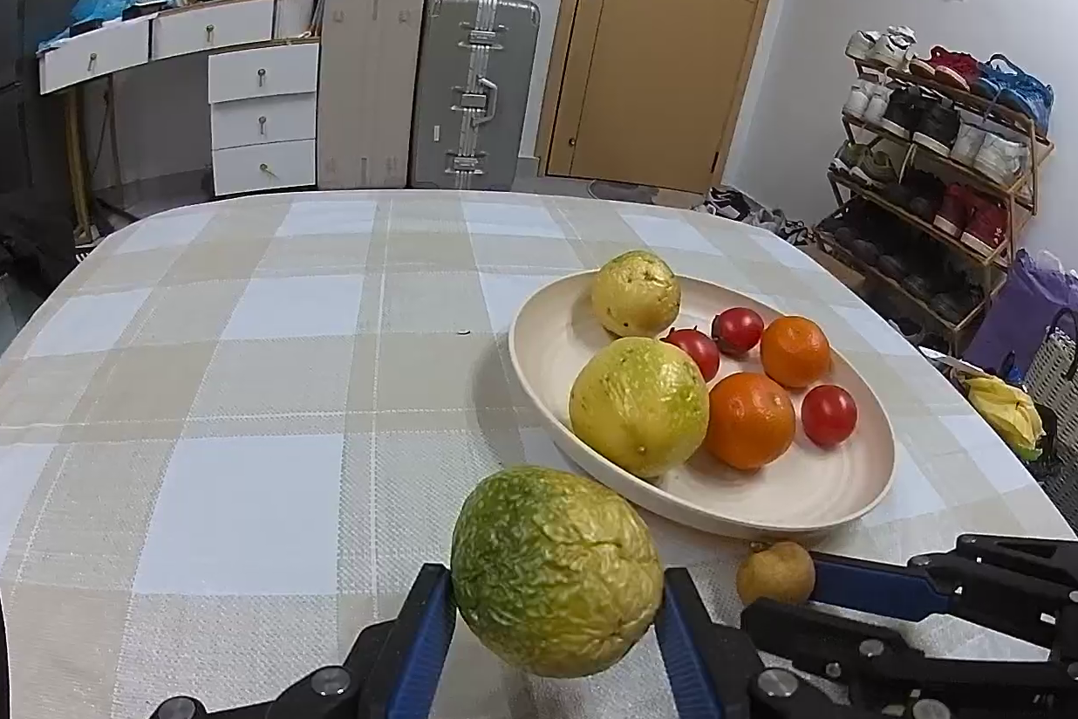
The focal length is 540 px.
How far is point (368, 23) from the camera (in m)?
1.129
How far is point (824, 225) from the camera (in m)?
1.579
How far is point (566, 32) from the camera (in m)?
1.697
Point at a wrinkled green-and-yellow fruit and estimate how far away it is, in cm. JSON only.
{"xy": [556, 570], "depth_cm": 10.0}
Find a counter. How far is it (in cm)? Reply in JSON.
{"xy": [237, 432], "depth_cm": 19.9}
